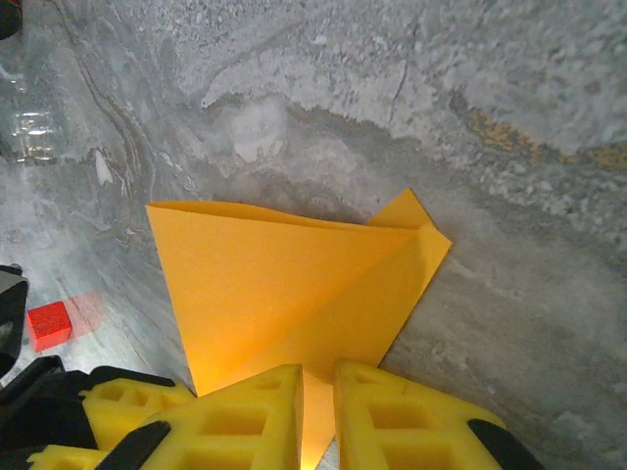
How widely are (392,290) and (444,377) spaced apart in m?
0.02

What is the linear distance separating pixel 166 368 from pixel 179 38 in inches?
6.37

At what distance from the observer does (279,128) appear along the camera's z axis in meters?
0.10

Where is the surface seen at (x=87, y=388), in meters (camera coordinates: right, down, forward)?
(-0.102, 0.069, 0.170)

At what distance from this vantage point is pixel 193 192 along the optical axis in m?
0.14

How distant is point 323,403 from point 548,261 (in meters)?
0.07

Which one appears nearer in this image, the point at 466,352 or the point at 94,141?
the point at 466,352

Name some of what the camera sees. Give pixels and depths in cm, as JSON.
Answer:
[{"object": "red block", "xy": [49, 324], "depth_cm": 35.8}]

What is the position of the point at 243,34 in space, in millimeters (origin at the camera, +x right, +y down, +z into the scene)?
(-18, -51, 97)

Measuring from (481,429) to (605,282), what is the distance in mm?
29

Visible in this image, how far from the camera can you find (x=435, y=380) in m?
0.08

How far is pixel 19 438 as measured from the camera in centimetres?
15.1

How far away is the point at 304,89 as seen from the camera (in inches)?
3.44

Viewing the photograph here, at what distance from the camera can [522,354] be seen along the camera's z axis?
67mm

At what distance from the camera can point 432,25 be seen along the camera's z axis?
6.4cm

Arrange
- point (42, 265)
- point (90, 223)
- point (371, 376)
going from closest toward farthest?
point (371, 376)
point (90, 223)
point (42, 265)

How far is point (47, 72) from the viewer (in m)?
0.23

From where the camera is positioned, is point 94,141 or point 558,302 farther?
point 94,141
